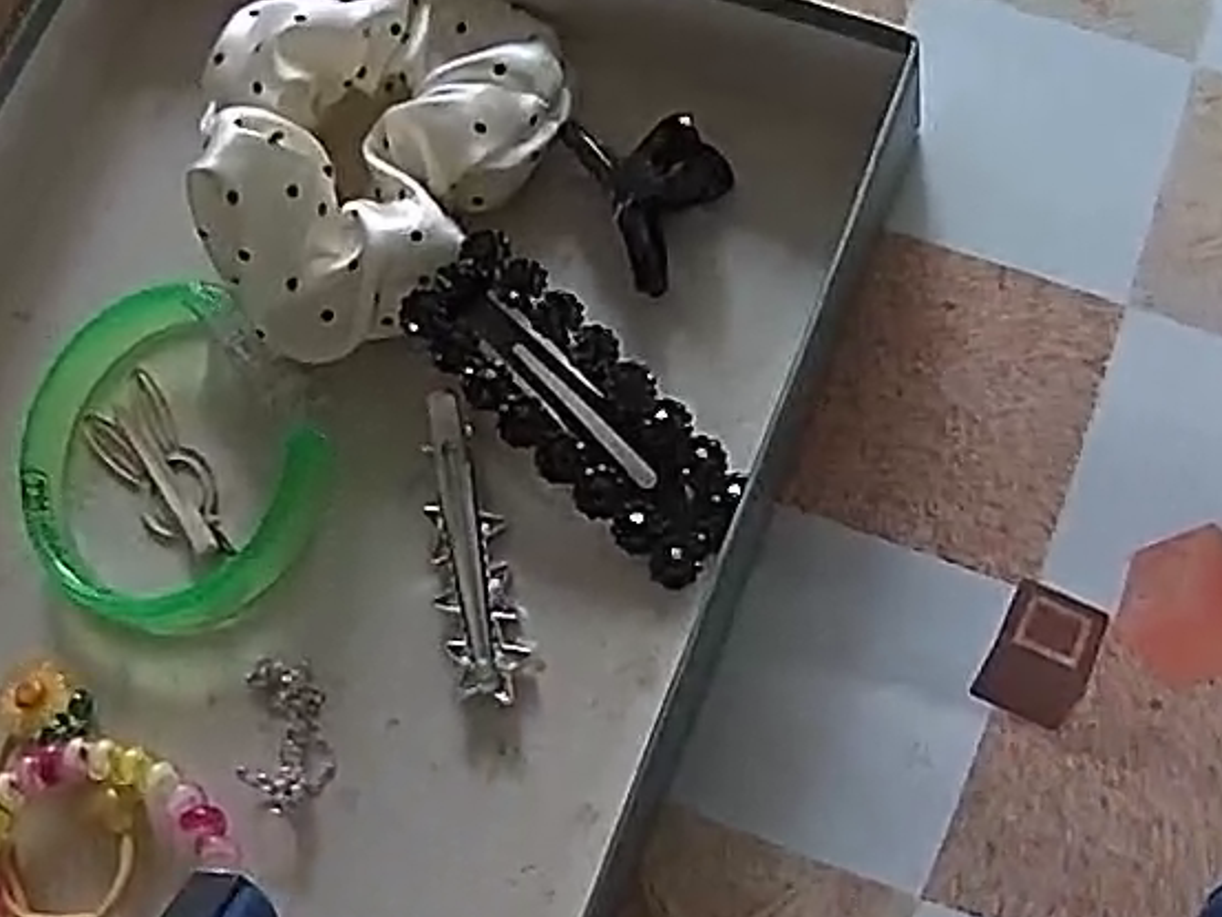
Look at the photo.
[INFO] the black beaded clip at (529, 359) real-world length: 7.8 cm
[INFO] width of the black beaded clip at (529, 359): 2.7 cm
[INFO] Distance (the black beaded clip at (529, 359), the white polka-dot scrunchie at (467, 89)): 6.2 cm
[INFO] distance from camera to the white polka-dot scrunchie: 27.3 cm
